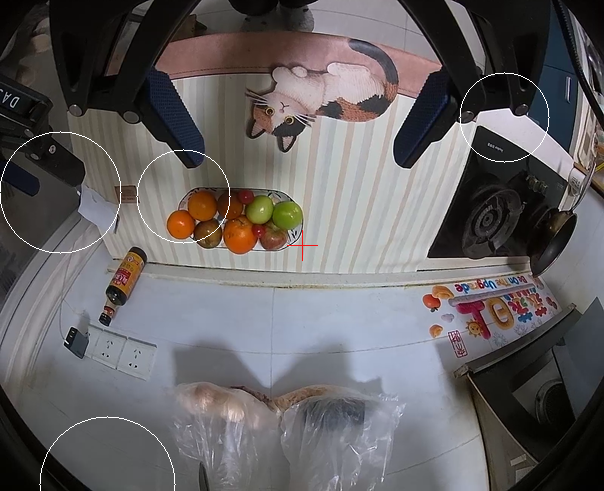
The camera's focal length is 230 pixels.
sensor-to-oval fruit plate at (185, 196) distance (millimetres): 427
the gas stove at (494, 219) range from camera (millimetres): 501
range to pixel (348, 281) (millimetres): 598
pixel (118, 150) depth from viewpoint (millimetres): 369
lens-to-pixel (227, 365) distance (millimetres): 396
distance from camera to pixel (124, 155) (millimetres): 379
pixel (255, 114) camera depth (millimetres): 367
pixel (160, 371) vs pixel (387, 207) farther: pixel (387, 207)
